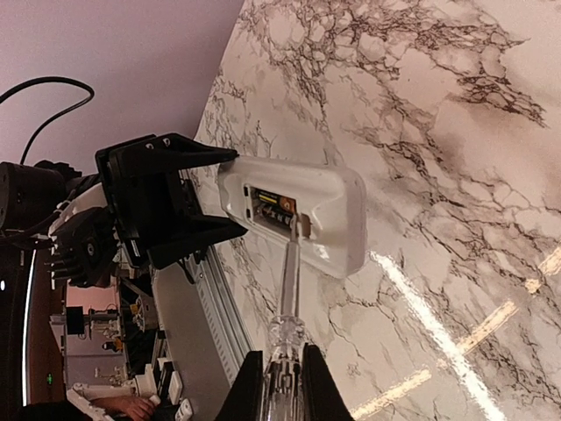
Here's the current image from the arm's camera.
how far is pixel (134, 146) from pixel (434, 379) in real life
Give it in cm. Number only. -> 26.7
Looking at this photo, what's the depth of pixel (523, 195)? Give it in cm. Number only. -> 13.3
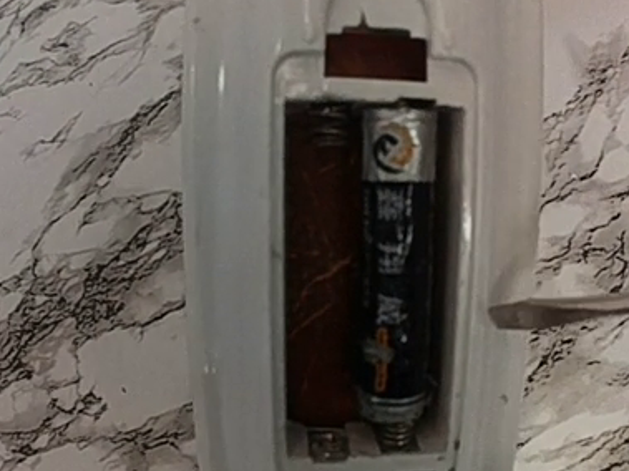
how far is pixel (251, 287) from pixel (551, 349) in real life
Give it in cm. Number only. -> 15.7
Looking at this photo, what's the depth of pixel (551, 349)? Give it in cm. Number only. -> 18.9
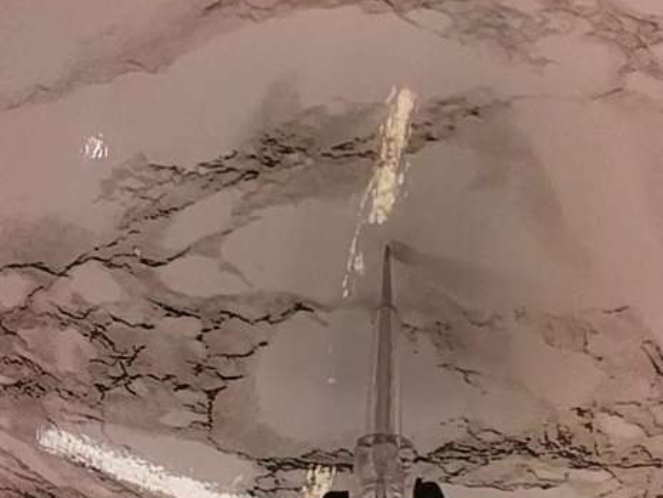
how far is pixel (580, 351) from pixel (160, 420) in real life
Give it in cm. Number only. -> 13.4
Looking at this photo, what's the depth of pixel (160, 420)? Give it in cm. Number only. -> 14.9
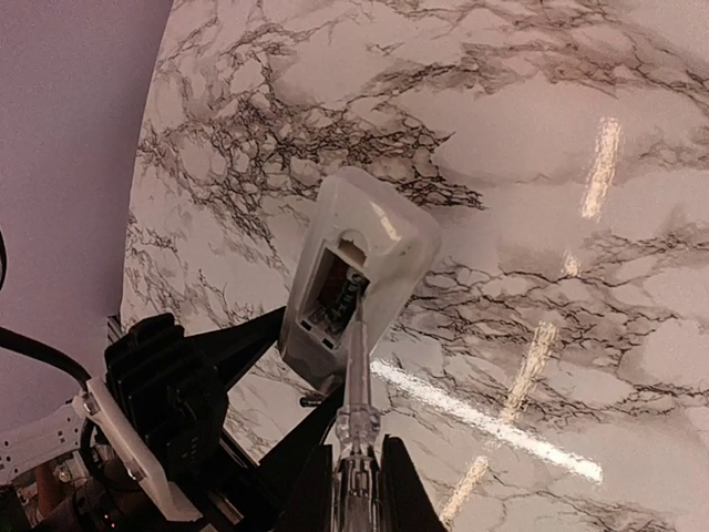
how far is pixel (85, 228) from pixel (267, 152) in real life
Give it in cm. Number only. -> 43.2
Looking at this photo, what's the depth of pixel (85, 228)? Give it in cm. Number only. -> 56.4
